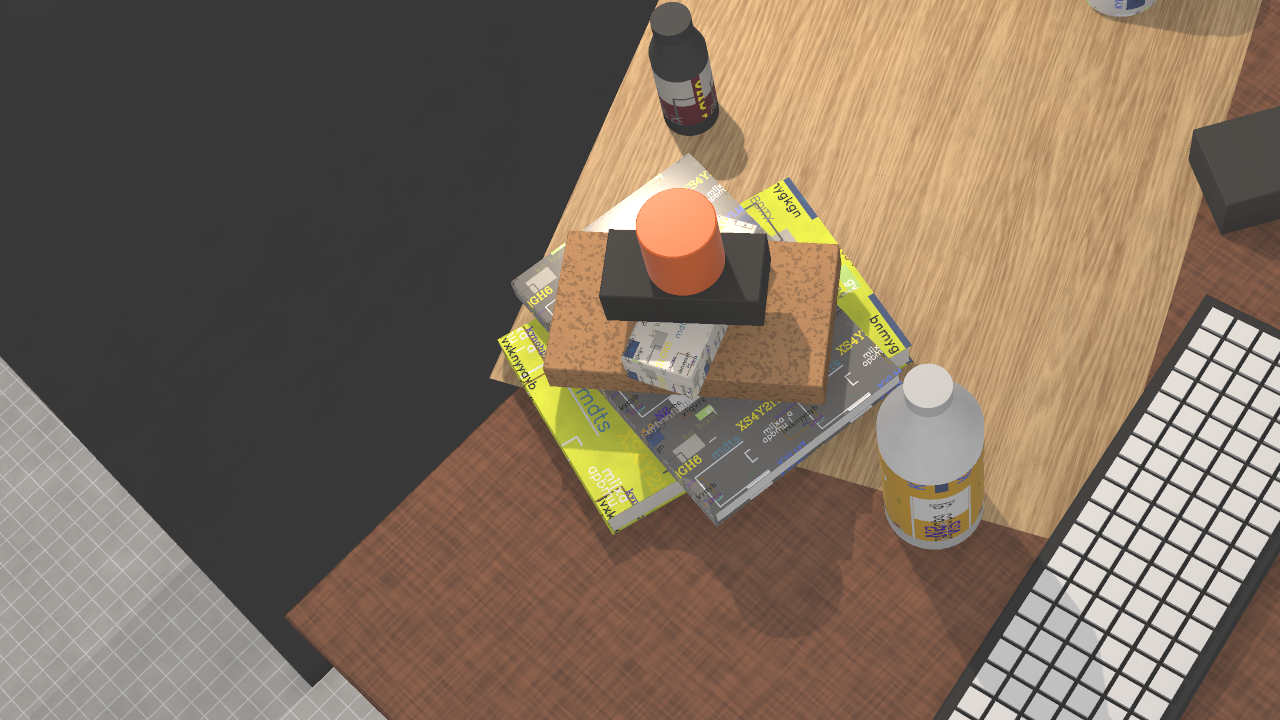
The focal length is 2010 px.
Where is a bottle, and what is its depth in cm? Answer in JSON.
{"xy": [682, 71], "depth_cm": 146.9}
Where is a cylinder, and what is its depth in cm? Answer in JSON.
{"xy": [680, 241], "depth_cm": 127.6}
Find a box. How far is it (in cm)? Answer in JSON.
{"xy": [704, 307], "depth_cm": 132.2}
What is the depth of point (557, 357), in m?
1.386
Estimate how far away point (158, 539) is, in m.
2.326
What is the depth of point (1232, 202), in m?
1.400
